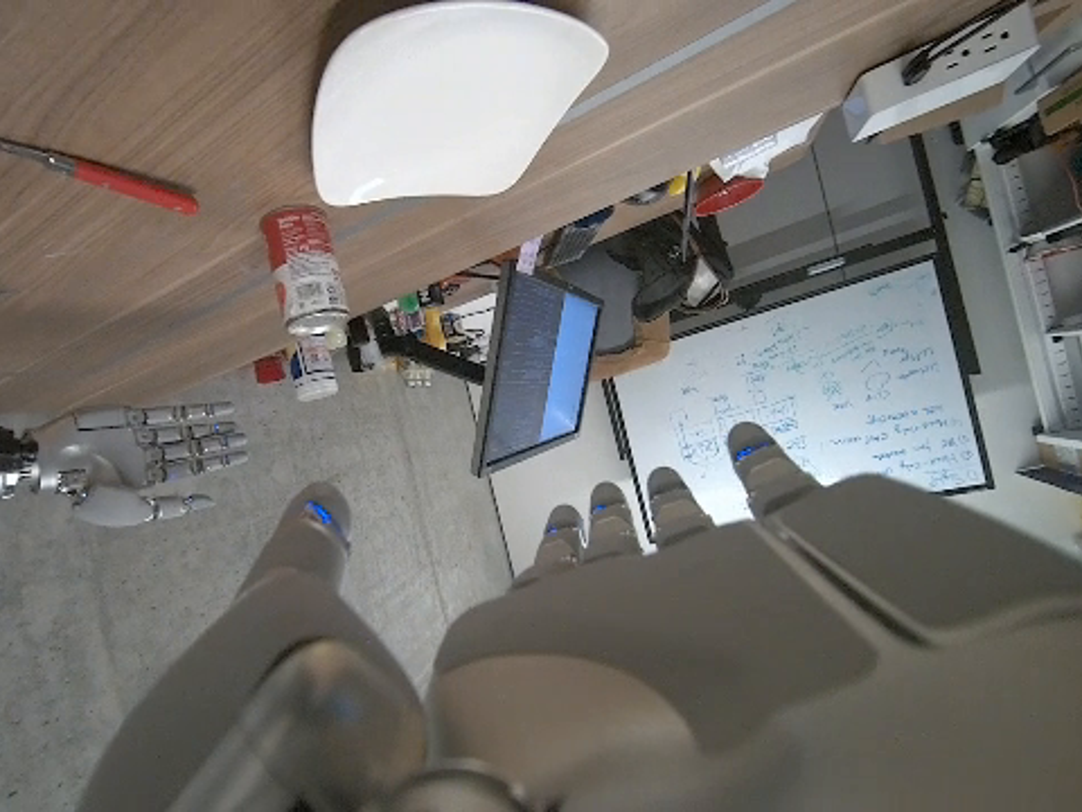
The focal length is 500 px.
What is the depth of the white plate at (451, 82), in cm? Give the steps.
Actual size ~ 20.7 cm
Edges: (316, 108), (581, 90)
Apparent size = sqrt((581 - 316)**2 + (108 - 90)**2) = 266 px
Distance from the camera = focal length * actual size / apparent size = 500 * 20.7 / 266 = 38.9 cm
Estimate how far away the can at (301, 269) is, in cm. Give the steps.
Actual size ~ 6.0 cm
Edges: (274, 277), (335, 261)
Apparent size = sqrt((335 - 274)**2 + (277 - 261)**2) = 63 px
Distance from the camera = focal length * actual size / apparent size = 500 * 6.0 / 63 = 47.6 cm
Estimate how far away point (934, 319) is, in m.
1.802
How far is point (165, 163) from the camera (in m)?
0.382
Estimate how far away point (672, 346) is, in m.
2.131
